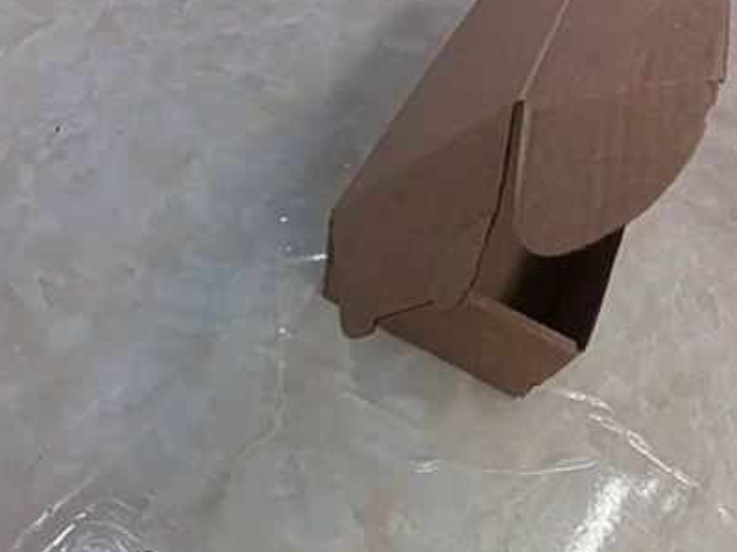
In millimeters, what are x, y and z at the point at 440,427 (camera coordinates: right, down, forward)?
(28, 58, 246)

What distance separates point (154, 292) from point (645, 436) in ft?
0.704

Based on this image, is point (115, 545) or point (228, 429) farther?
point (228, 429)

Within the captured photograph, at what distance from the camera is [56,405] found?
21.9 cm

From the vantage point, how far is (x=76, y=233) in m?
0.253

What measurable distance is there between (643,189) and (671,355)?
0.635ft

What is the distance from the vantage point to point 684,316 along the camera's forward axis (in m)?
0.295

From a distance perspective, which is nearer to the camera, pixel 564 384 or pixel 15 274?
pixel 15 274

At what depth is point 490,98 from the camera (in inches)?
6.54

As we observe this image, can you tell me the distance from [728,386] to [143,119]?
12.10 inches

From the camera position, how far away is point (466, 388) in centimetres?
25.5

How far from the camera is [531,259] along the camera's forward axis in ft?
0.945

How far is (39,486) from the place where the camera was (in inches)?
8.04

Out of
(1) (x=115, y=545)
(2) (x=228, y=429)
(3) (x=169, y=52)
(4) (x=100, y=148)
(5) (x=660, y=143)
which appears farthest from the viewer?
(3) (x=169, y=52)

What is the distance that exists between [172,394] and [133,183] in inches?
3.80

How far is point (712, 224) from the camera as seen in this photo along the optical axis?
12.94 inches

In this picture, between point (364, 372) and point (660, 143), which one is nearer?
point (660, 143)

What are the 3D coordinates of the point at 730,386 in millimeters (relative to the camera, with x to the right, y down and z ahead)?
(176, 53, 281)

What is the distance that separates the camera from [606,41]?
14.7cm

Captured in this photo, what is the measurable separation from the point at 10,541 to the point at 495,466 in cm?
18.3

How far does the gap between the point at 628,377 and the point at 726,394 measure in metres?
0.058

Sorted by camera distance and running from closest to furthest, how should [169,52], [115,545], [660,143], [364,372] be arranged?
[660,143], [115,545], [364,372], [169,52]

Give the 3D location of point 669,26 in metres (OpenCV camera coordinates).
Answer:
(0.072, -0.059, 0.137)
